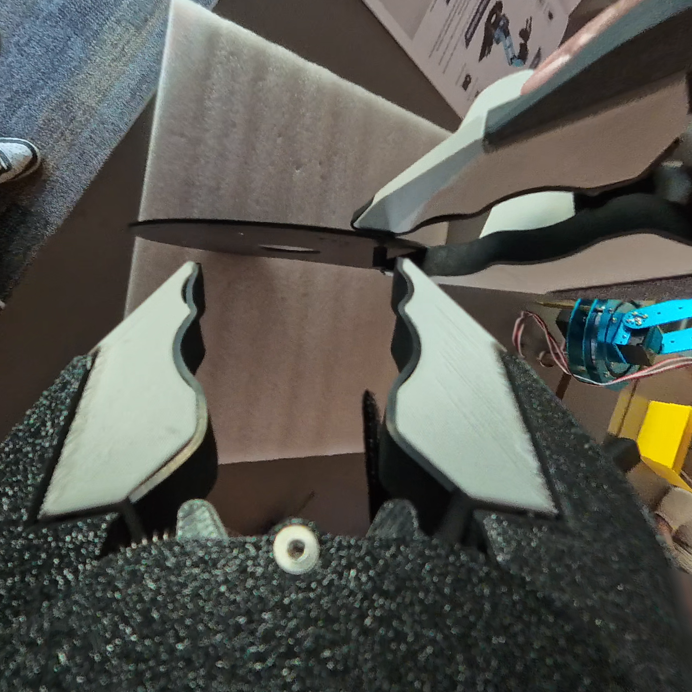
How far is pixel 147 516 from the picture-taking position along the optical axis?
0.065 m

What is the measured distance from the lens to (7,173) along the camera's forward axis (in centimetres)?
86.3

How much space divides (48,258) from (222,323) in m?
0.115

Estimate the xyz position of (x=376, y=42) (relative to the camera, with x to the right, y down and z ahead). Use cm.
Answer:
(2.6, -25.9, 30.7)

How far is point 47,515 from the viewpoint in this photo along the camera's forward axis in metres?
0.058

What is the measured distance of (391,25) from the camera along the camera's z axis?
31.1cm

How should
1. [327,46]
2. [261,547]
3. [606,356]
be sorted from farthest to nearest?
[606,356] → [327,46] → [261,547]

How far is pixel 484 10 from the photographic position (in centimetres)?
36.9

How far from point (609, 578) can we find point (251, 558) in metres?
0.048

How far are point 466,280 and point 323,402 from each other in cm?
20.9

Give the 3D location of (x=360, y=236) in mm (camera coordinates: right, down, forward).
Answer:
(5, -43, 147)

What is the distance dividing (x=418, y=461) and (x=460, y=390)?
0.020 metres

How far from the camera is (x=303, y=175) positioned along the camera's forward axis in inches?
11.35

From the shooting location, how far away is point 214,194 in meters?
0.252

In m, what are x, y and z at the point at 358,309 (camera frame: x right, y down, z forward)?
(0.009, -0.034, 0.345)

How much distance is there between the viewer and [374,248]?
16.0 centimetres

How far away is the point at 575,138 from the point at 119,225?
0.239 m

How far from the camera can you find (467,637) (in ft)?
0.164

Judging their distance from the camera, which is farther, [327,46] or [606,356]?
[606,356]

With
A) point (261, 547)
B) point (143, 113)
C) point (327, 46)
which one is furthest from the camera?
point (327, 46)

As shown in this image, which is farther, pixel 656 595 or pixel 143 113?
pixel 143 113
